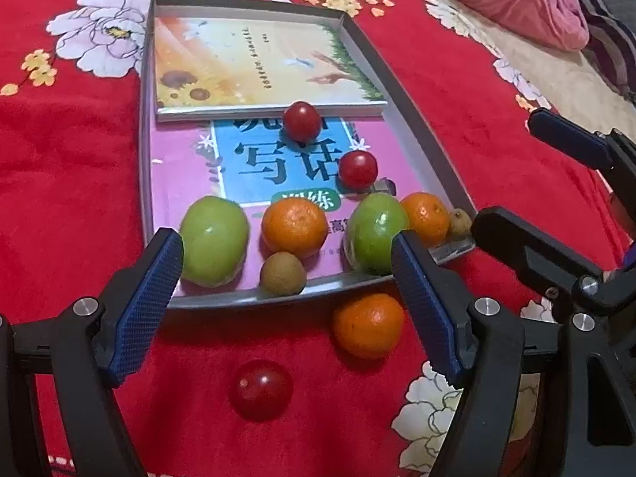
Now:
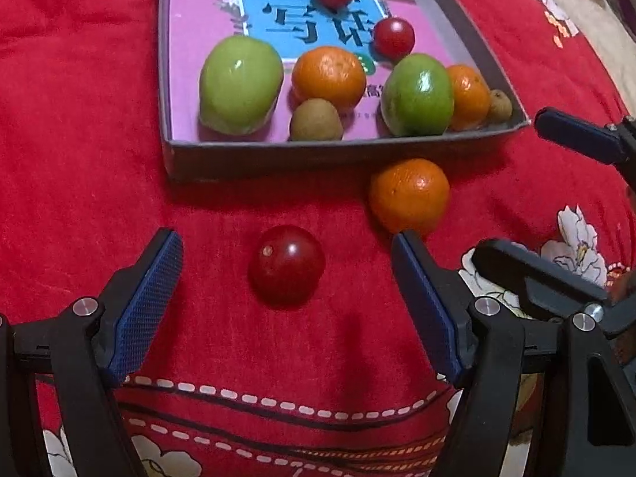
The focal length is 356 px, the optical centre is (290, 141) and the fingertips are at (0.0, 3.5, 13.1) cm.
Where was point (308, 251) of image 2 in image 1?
[279, 379]
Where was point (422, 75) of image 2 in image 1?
[378, 219]
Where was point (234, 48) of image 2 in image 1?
[206, 212]
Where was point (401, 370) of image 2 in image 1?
[364, 465]
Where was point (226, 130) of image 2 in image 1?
[203, 284]
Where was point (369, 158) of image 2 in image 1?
[332, 296]
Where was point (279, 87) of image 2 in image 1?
[247, 244]
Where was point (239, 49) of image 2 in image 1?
[210, 214]
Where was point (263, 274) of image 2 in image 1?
[241, 398]
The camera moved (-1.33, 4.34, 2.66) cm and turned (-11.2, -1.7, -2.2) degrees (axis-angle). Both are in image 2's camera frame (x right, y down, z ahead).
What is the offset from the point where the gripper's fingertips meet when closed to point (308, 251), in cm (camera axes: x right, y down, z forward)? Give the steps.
Same point in image 1: (279, 379)
Lens distortion: too large to triangulate
Depth by eye ≈ 14.2 cm
Right of the camera = (x − centre x) × depth / focal length = (308 − 290) × 14.2 / 356 = 0.7 cm
Down from the camera = (y − centre y) × depth / focal length = (251 − 141) × 14.2 / 356 = 4.4 cm
Offset = (right, down, depth) − fingertips = (0.7, 4.4, 14.2) − (0.0, 3.5, 13.1) = (0.7, 0.9, 1.1) cm
Between the fingers? maybe
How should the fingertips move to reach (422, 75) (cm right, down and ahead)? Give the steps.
Same point in image 1: (378, 219)
Lens distortion: too large to triangulate
Depth by eye ≈ 17.5 cm
Right of the camera ≈ 6.9 cm
Down from the camera ≈ -3.4 cm
Offset = (right, down, depth) − fingertips = (6.9, -3.4, 17.5) − (0.0, 3.5, 13.1) = (6.9, -6.9, 4.4) cm
Between the fingers? no
